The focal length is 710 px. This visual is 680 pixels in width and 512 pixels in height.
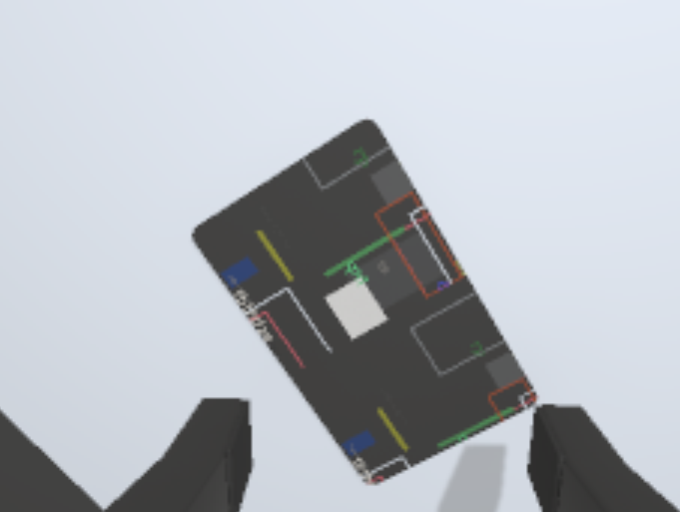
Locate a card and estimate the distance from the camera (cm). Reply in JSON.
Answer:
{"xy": [366, 306], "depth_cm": 18.0}

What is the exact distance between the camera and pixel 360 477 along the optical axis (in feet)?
0.635

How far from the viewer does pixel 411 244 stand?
0.175 meters

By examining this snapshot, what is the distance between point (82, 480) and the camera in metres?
0.202

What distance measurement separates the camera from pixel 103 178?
7.06 inches

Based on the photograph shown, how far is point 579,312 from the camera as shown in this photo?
176mm
